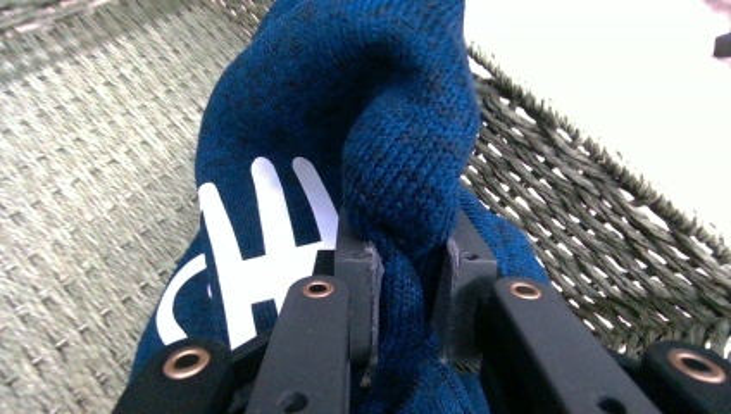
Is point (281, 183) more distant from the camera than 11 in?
Nope
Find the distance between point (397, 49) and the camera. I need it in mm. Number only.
87
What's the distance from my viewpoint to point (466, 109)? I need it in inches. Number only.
3.4
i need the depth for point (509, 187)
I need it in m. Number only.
0.173
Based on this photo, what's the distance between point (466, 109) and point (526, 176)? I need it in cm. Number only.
8.8
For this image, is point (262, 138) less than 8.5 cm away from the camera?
Nope
